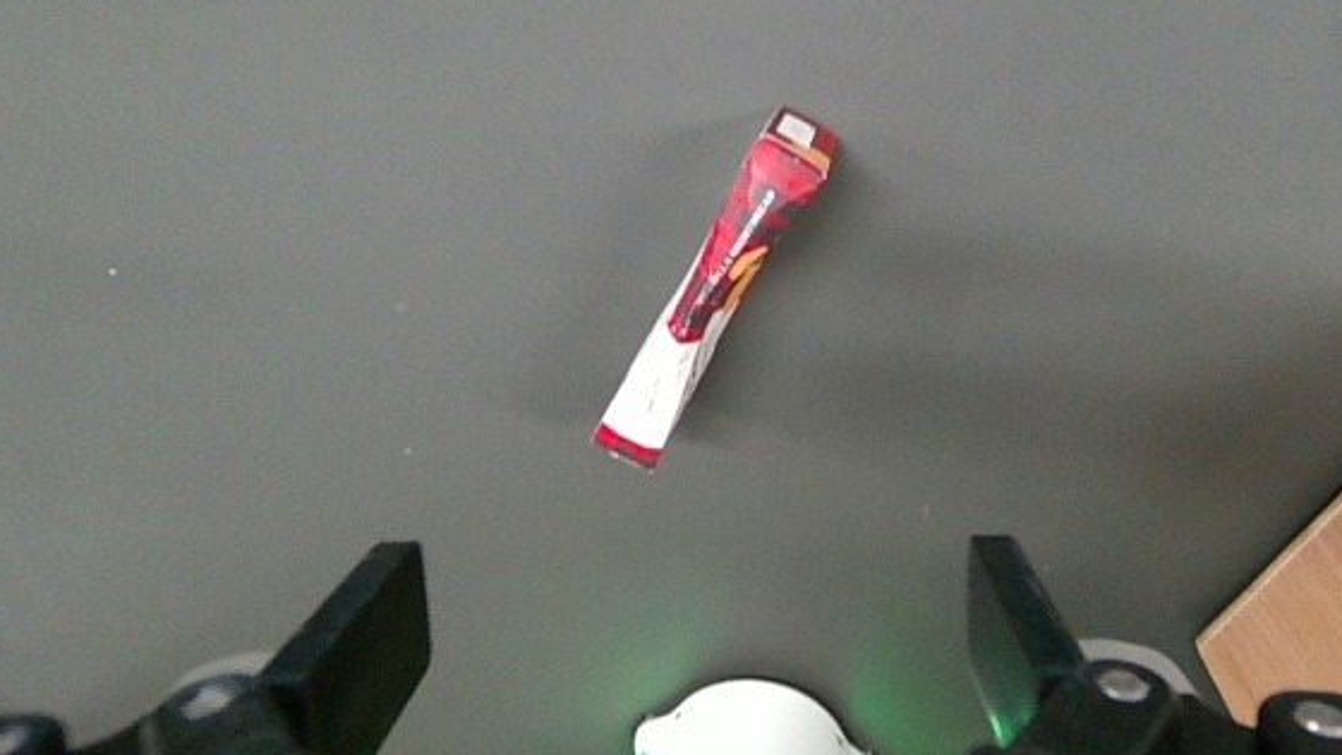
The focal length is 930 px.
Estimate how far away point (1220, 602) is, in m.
0.654
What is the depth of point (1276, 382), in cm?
60.1
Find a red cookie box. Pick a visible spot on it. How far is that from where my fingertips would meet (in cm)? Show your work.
Where the fingertips would meet: pixel (690, 547), depth ≈ 16.3 cm
Red cookie box: pixel (715, 288), depth ≈ 52.4 cm
Forward = object depth - fingertip depth = 52.4 - 16.3 = 36.1 cm
Right of the fingertips ≈ -1.3 cm
Down from the fingertips ≈ -3.0 cm
Total distance = sqrt(forward^2 + right^2 + down^2) = sqrt(36.1^2 + (-1.3)^2 + (-3.0)^2) = 36.2 cm
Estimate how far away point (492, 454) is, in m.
0.668
